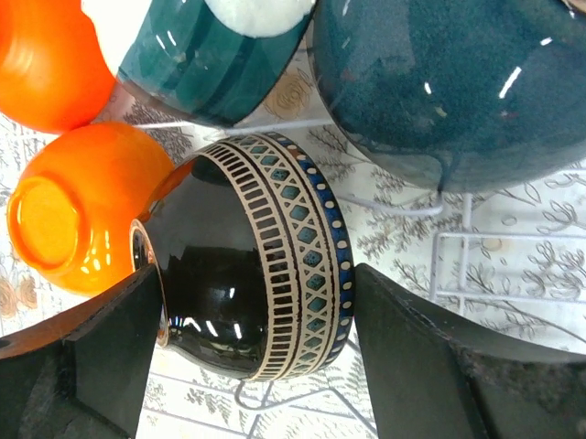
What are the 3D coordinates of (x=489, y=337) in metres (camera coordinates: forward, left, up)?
(0.083, -0.039, -0.024)

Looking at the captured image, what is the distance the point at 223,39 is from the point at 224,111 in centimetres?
3.0

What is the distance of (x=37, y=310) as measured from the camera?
33.0cm

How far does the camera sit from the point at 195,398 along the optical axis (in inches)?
11.38

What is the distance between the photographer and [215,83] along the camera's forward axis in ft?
0.45

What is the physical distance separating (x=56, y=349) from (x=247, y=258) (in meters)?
0.06

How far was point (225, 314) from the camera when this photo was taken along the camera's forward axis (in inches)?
4.97

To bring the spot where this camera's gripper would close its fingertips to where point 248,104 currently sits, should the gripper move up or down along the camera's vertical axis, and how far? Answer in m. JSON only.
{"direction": "up", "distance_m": 0.064}

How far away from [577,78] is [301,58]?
0.16 metres

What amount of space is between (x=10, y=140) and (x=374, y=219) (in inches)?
11.95

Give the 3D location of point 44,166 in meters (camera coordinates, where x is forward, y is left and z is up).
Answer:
(0.204, 0.136, 0.029)

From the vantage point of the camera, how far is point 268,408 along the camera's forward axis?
27.1cm

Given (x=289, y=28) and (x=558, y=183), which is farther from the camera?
(x=558, y=183)

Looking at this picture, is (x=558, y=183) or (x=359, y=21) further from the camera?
(x=558, y=183)

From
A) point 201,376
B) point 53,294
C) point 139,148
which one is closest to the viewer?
point 139,148

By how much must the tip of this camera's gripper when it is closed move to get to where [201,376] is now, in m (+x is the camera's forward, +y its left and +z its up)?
(0.136, 0.054, -0.095)

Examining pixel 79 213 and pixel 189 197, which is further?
pixel 79 213

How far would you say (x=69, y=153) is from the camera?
204mm

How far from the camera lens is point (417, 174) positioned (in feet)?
0.45

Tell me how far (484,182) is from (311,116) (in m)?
0.12

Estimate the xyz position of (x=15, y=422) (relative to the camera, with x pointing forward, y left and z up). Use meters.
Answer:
(0.057, 0.043, -0.032)

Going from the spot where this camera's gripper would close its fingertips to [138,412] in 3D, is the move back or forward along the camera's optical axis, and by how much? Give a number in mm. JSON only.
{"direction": "back", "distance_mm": 34}

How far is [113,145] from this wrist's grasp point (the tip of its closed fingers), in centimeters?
12.3

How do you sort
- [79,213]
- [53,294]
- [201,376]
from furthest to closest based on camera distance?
[53,294], [201,376], [79,213]

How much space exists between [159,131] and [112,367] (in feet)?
0.67

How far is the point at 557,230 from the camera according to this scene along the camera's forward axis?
20.7 cm

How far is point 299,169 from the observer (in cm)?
13.5
